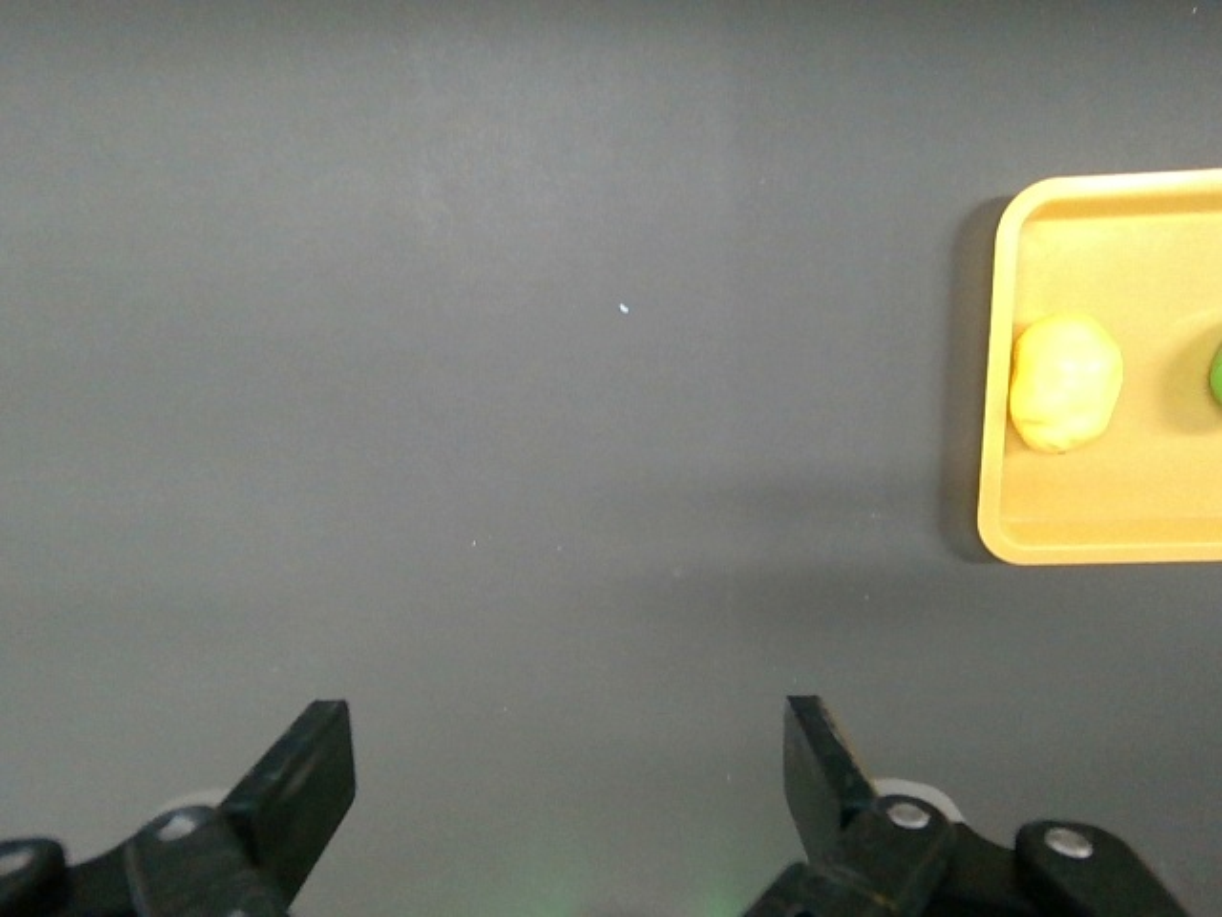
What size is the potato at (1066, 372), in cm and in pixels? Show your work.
Actual size ≈ 9.0 cm
Edge pixels: (1058, 451), (1073, 315)
Size in the image = √((1073 - 1058)² + (451 - 315)²) = 137 px
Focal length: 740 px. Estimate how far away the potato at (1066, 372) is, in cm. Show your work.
Depth = focal length × actual size / size in the image = 740 × 9.0 / 137 = 48.6 cm
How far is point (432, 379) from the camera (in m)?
0.55
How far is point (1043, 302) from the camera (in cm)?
51.0
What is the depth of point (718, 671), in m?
0.59
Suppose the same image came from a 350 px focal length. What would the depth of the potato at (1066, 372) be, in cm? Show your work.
Depth = focal length × actual size / size in the image = 350 × 9.0 / 137 = 23.0 cm
